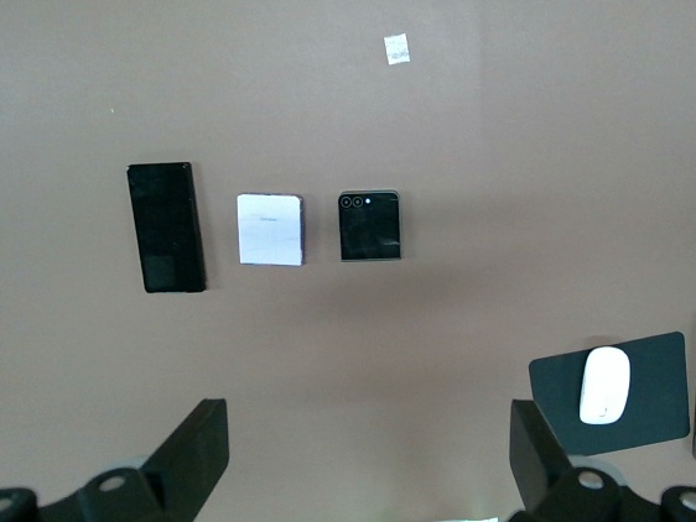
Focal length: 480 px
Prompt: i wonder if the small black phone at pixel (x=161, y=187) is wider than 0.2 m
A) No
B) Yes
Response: A)

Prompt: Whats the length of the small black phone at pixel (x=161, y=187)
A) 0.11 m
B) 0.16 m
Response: B)

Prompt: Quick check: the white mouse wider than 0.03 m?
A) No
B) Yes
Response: B)

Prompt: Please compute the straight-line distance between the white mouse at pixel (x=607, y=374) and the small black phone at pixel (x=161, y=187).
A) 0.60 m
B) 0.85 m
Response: A)

